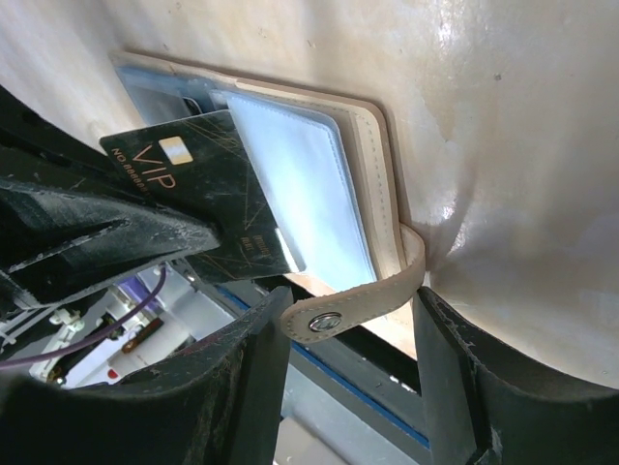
**If the photo were rotated a quarter turn clockwise, would the black VIP credit card near (183, 162) end up nearer the bottom or top?**
Top.

**Say someone nudges the black VIP credit card near (183, 162) straight away from the middle of the picture. Would it slide left or right?**
Left.

